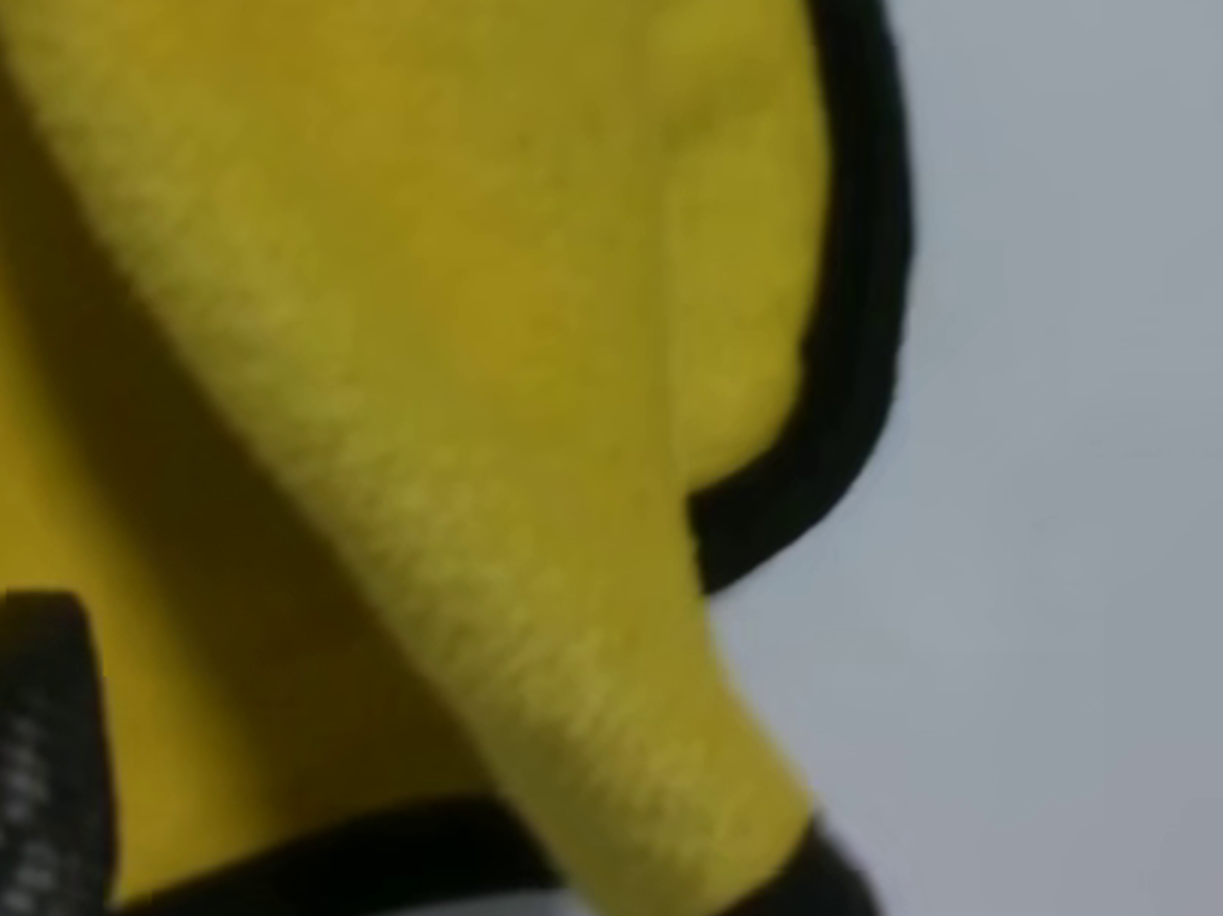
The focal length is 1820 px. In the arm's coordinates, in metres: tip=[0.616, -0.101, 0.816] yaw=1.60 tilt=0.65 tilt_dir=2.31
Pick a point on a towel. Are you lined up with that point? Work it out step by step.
Towel: pixel (341, 195)
Spot straight below the gripper: (738, 697)
Offset right in the picture ≈ -0.021 m
Offset up in the picture ≈ 0.036 m
Picture right, in the arm's axes = (cos(yaw), sin(yaw)) = (cos(1.60), sin(1.60)) = (-0.029, 1.000)
Picture up, in the arm's axes = (-sin(yaw), cos(yaw)) = (-1.000, -0.029)
Move = offset right * picture right + offset up * picture up = -0.021 * (-0.029, 1.000) + 0.036 * (-1.000, -0.029) = (-0.035, -0.022) m
Target = tip + move = (0.616, -0.101) + (-0.035, -0.022) = (0.581, -0.123) m
Length of the move = sqrt((-0.035)^2 + (-0.022)^2) = 0.041 m
Lined up (within 0.02 m)? 0.041 >= 0.02, so no
